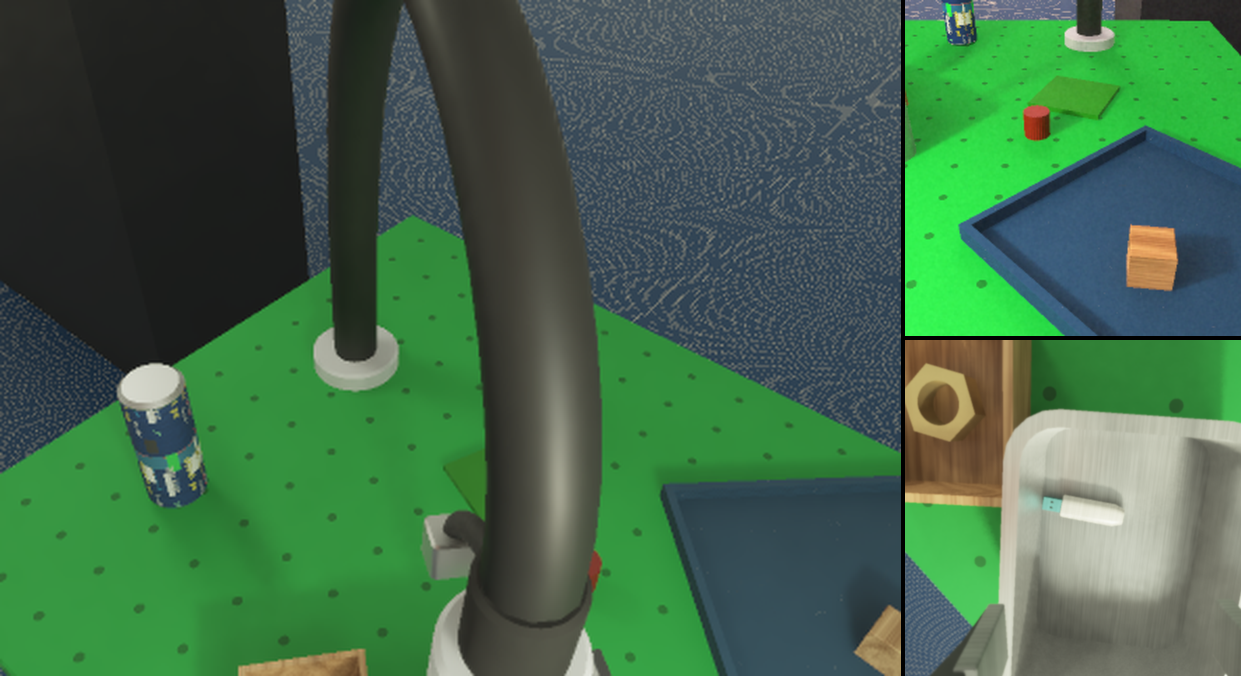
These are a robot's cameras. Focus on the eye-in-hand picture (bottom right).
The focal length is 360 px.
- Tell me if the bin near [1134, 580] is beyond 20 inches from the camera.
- no
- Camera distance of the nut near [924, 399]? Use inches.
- about 8.5 inches
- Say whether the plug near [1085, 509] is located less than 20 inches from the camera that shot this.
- yes
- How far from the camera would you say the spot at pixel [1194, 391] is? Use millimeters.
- about 217 millimeters
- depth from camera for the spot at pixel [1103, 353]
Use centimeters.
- about 21.7 centimeters
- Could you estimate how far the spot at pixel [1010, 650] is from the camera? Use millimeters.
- about 175 millimeters
